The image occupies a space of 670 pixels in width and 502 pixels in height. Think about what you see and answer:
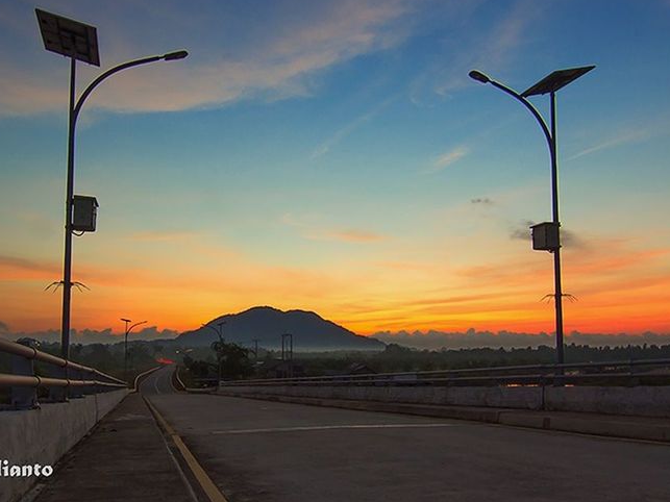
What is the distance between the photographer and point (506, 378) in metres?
19.8

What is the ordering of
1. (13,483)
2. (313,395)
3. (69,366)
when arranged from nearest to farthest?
(13,483)
(69,366)
(313,395)

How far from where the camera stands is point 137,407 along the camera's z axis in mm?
33164

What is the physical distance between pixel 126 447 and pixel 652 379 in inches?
458

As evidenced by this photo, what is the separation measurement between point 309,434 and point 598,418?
227 inches

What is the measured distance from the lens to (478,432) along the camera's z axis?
14.4 m

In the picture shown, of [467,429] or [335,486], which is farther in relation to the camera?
[467,429]

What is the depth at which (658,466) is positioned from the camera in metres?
9.32

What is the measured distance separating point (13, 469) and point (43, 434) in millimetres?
1851

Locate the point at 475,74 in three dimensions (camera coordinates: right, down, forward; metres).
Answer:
(4.35, -5.50, 23.55)

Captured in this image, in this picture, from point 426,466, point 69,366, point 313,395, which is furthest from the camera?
point 313,395

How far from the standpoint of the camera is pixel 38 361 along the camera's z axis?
859 cm

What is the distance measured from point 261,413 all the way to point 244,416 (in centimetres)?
112

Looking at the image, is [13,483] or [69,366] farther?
[69,366]

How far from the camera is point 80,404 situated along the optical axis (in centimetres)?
1297

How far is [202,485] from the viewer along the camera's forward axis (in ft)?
27.3

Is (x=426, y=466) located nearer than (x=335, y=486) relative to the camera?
No

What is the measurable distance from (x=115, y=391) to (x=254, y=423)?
1528 cm

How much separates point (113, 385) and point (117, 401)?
4.87 feet

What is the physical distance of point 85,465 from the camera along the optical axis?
9521mm

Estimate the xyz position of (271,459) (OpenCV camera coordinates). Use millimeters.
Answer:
(-946, 3102, 10633)

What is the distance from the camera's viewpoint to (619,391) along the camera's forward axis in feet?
52.4

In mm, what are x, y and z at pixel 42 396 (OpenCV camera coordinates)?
(-4705, 2337, 11259)
